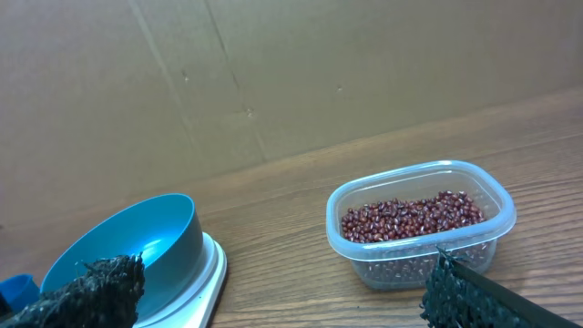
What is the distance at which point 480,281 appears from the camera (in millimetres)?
75

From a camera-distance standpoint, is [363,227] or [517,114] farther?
[517,114]

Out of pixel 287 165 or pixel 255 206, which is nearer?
pixel 255 206

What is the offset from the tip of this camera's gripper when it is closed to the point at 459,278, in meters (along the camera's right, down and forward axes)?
(0.047, -0.003, -0.015)

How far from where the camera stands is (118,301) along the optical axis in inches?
3.18

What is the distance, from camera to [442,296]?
88mm

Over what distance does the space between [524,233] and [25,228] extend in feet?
3.490

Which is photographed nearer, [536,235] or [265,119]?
[536,235]

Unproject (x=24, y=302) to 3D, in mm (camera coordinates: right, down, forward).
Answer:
(-361, 190, 400)

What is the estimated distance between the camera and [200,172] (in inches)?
27.15

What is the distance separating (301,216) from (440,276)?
353mm

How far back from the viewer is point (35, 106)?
2.158 ft

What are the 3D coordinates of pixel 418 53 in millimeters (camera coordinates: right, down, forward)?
(235, -198, 533)

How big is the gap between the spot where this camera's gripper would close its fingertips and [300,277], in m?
0.260

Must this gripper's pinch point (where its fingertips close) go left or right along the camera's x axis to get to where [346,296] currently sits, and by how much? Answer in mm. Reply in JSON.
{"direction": "right", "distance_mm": 58}

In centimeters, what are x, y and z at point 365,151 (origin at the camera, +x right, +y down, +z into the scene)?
(14.4, -2.1, 55.6)

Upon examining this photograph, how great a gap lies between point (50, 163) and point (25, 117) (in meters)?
0.117

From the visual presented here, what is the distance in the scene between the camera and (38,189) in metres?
0.765

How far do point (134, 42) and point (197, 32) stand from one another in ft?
0.431

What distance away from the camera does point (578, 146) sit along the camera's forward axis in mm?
383

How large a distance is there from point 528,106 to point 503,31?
13.8 centimetres

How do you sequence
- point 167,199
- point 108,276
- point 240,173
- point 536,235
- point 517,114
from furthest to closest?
point 240,173 > point 517,114 > point 167,199 > point 536,235 > point 108,276

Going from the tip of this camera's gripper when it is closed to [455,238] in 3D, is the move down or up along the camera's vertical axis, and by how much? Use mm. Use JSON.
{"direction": "down", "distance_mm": 24}

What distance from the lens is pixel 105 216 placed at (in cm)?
67.8

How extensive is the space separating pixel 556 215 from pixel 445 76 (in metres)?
0.326

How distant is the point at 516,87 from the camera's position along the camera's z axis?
0.541 meters

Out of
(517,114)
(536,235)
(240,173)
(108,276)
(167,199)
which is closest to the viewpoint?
(108,276)
